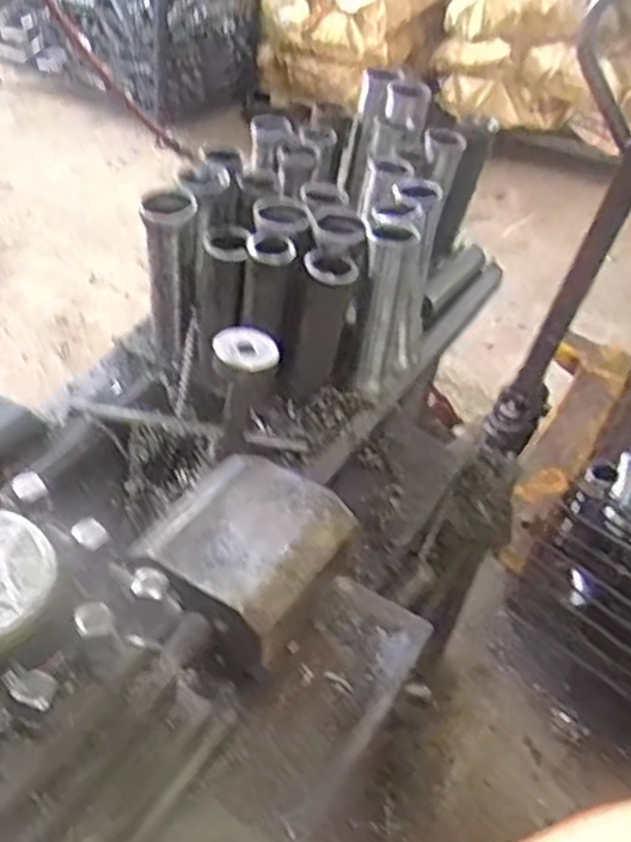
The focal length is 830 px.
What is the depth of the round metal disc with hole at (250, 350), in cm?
70.5
